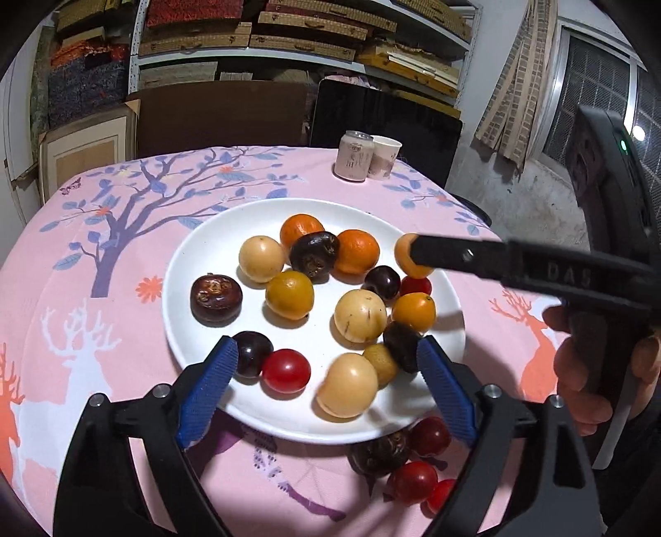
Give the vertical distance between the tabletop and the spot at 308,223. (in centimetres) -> 4.4cm
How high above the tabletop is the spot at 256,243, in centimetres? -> 4.2cm
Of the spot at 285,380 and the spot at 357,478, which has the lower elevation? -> The spot at 357,478
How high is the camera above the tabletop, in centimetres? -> 17.3cm
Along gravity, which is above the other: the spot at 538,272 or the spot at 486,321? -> The spot at 538,272
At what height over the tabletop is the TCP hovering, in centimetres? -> 6.1cm
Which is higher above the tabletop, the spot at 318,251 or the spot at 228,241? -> The spot at 318,251
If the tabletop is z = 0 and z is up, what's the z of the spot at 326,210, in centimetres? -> 2.6cm
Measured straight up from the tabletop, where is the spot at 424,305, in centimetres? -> 4.1cm
